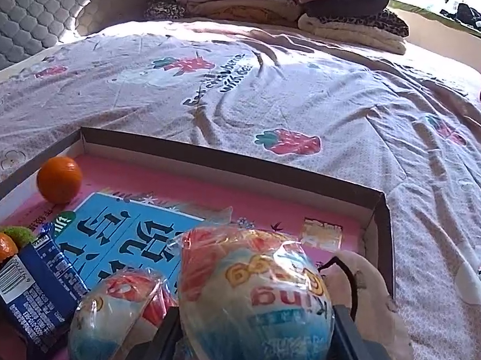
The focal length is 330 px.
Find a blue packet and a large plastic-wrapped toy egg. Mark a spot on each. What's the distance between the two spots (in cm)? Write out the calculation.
Blue packet: pixel (37, 285), depth ≈ 14.4 cm
Large plastic-wrapped toy egg: pixel (255, 305), depth ≈ 9.0 cm
Gap in the image plane ≈ 11.7 cm
Depth gap = 14.4 − 9.0 = 5.4 cm
Total distance = √(gap in the image plane² + depth gap²) = √(11.7² + 5.4²) = 12.9 cm
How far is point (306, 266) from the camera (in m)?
0.106
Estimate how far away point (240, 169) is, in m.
0.277
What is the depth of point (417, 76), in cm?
63.3
